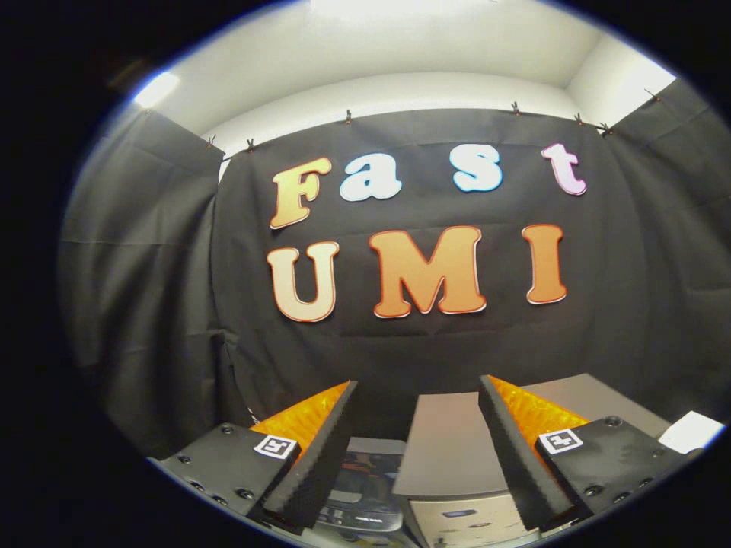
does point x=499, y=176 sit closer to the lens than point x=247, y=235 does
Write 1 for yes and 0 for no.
1
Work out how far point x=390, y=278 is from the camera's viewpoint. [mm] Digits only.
797
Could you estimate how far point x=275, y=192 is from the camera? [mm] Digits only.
1015
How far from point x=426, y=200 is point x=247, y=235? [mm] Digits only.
790
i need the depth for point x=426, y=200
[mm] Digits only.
810
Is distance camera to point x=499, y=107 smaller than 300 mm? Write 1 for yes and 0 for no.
0
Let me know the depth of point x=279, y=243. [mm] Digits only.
966
